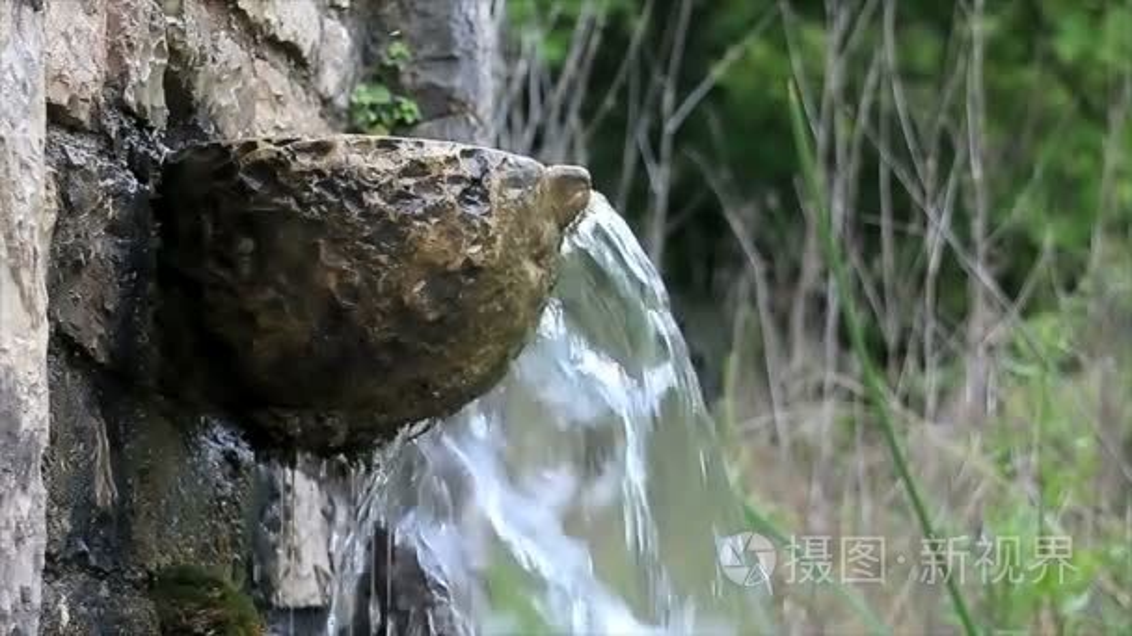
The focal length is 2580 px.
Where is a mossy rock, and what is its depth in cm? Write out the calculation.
Pixel: (356, 274)
Opposite edges: (166, 292), (557, 255)
Size in pixels = sqrt((557 - 166)^2 + (292 - 255)^2) = 393 px
Real size ≈ 30.0 cm
Depth = focal length * real size / size in pixels = 2580 * 30.0 / 393 = 196.9 cm
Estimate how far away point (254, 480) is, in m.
2.189
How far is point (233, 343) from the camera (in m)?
1.993
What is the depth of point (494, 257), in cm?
197.0
